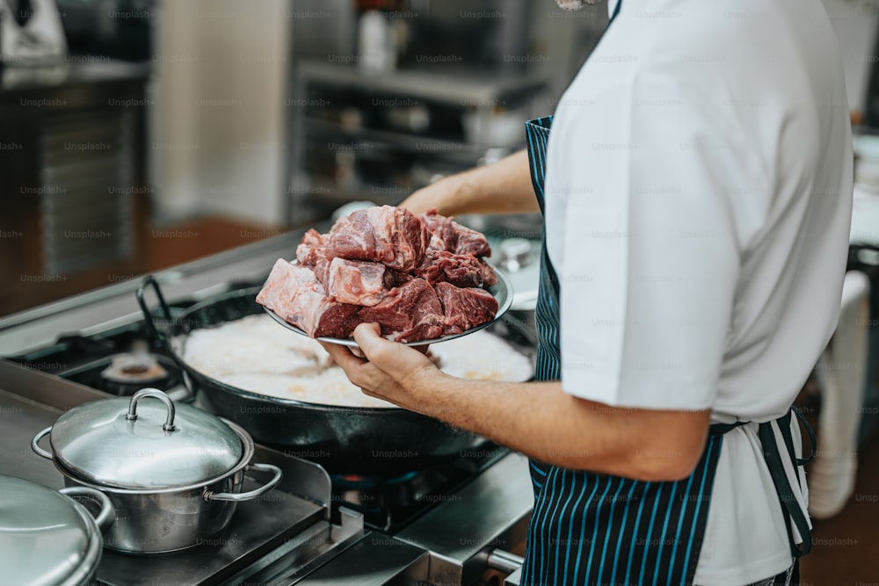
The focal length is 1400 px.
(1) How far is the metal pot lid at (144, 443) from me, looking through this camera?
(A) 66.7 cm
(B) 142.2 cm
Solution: B
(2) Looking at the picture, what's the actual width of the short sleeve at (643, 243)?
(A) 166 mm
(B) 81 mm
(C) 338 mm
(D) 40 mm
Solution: A
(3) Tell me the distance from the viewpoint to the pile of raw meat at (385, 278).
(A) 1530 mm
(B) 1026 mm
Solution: A
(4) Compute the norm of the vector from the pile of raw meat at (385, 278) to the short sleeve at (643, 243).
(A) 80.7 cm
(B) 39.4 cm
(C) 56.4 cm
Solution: B
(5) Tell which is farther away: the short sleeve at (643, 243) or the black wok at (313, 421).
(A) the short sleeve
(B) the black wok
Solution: B
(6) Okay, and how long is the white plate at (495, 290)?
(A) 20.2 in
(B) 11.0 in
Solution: B
